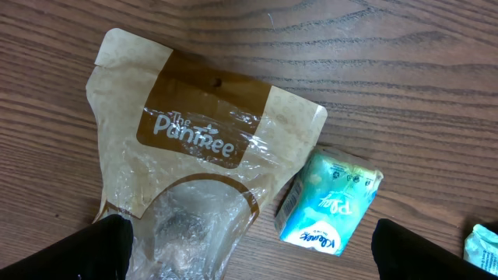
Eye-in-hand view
[request] Someone wants to drag the brown snack bag at column 208, row 133 to the teal tissue pack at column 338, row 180. Do they drag it right or left in the picture?
[1] left [2] right
[reply] 2
[request] In the image, should the brown snack bag at column 208, row 133 move up or down to reach the teal tissue pack?
[1] down [2] up
[reply] 1
[request] If the camera-carrying gripper advances 4.2 in, do the fingertips stop short of the point even with the teal tissue pack?
[1] Yes [2] No
[reply] 2
